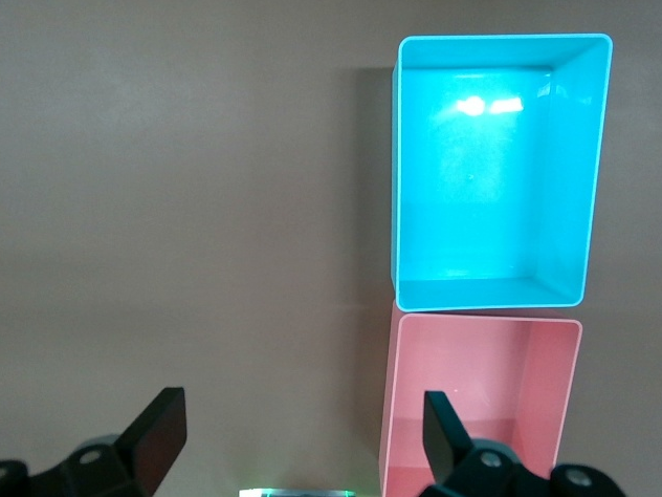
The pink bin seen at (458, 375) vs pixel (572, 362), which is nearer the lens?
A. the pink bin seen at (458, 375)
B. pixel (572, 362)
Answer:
B
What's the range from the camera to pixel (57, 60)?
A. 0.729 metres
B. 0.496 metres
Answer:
B
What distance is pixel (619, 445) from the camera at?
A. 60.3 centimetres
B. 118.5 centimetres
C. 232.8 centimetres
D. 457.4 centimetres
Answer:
A
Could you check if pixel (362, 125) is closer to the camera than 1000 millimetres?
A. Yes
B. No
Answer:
A
